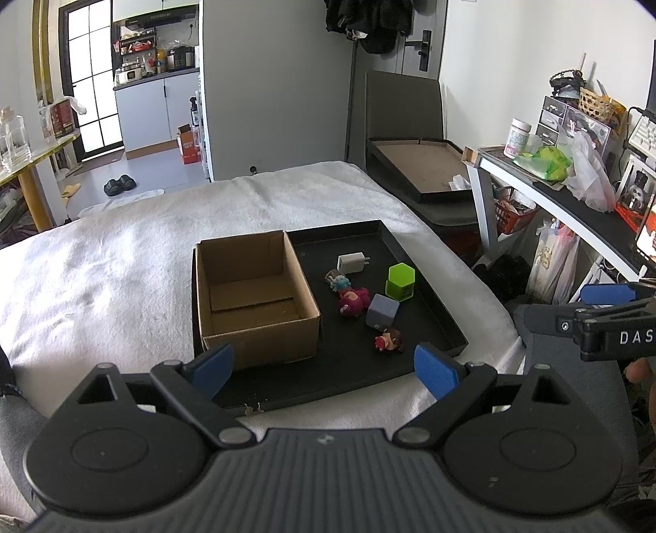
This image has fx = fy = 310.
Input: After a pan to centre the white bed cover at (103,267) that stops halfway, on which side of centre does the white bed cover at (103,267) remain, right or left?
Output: left
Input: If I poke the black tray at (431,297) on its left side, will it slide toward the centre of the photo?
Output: no
